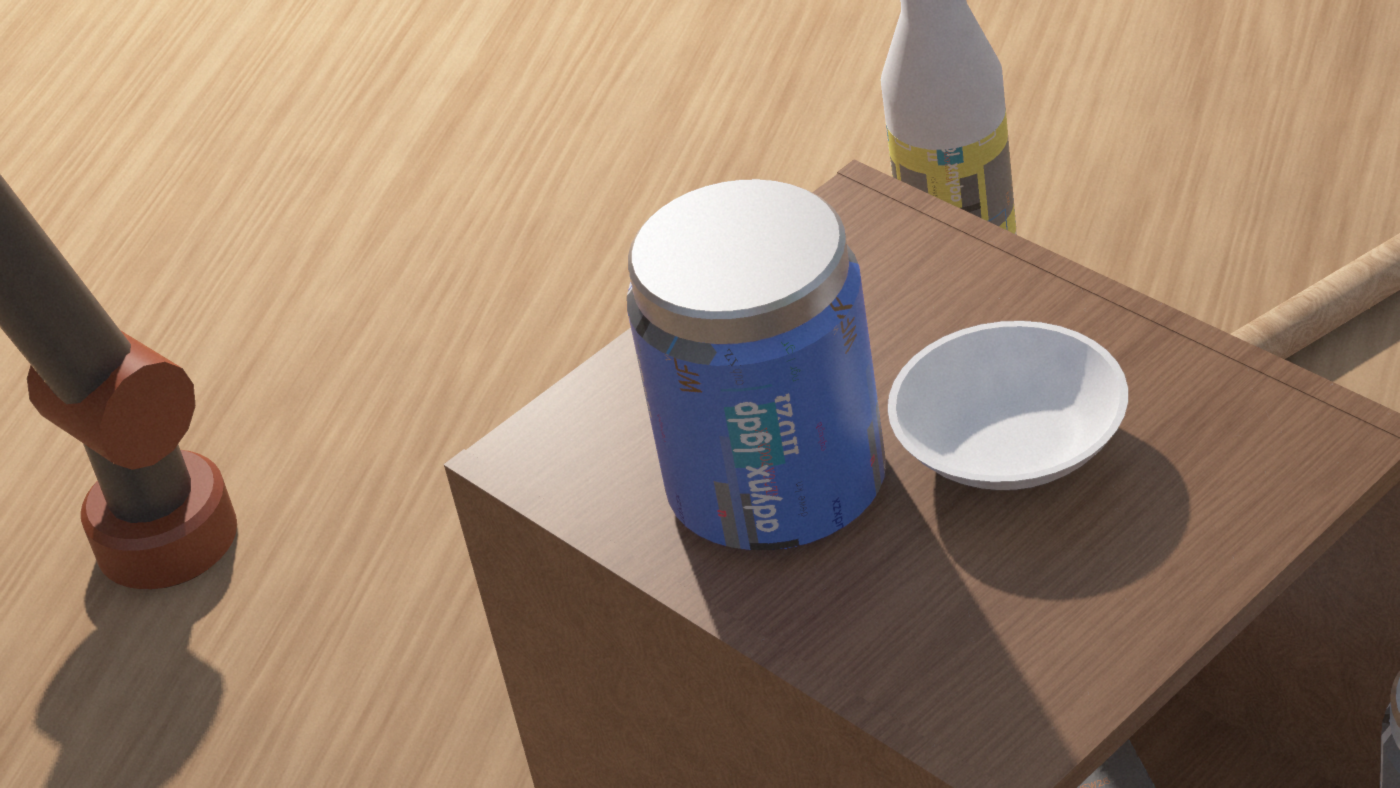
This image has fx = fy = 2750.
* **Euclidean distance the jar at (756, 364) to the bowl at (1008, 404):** 6 inches.
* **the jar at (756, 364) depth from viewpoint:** 37 inches.
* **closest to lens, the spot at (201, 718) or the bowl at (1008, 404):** The bowl at (1008, 404).
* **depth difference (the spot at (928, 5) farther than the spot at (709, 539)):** 12 inches.
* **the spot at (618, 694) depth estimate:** 42 inches.
